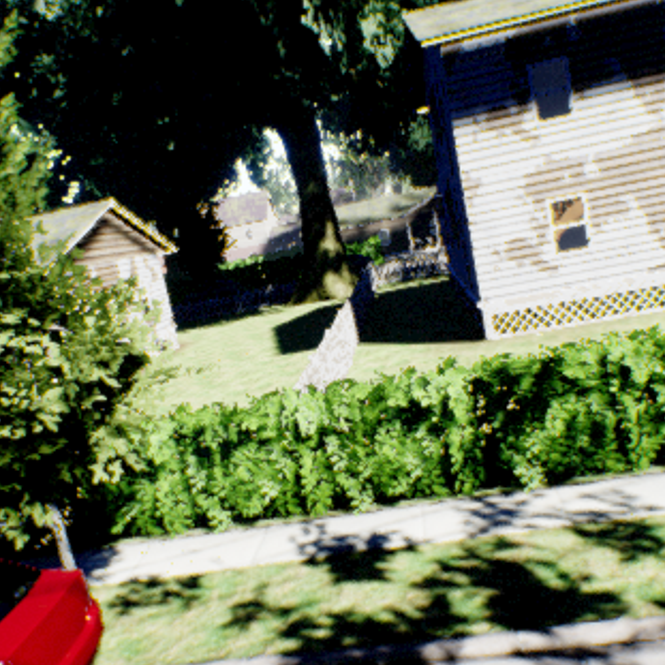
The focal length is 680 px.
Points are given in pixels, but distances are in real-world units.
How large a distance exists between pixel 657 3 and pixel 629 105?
97.5 inches

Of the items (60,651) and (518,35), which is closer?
(60,651)

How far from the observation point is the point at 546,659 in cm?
608

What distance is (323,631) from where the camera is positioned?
6.92 metres

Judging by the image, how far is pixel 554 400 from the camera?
9104 mm

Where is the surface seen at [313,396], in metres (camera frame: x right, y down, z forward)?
(-0.31, 0.99, 10.37)

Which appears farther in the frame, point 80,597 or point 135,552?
point 135,552

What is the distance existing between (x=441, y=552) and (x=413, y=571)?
1.64 feet

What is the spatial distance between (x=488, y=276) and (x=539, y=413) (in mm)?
10410

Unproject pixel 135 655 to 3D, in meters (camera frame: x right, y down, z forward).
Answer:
(-2.10, 3.45, 7.12)

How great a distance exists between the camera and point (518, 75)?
18.3 meters

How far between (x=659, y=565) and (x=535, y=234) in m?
13.1

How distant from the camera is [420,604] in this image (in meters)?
7.10

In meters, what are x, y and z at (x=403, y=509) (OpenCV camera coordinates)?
(0.97, 2.48, 9.46)

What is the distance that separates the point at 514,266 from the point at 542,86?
7.55 meters

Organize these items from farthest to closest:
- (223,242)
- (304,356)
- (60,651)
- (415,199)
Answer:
(415,199), (223,242), (304,356), (60,651)

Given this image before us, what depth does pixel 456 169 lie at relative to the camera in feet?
65.1

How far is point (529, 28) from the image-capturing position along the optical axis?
59.3ft

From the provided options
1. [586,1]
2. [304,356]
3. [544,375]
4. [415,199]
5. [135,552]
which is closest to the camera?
[544,375]

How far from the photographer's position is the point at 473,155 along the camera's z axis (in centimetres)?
1874

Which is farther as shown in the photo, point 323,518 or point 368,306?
point 368,306

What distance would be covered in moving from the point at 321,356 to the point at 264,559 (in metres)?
6.50

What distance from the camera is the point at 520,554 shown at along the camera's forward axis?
770 centimetres
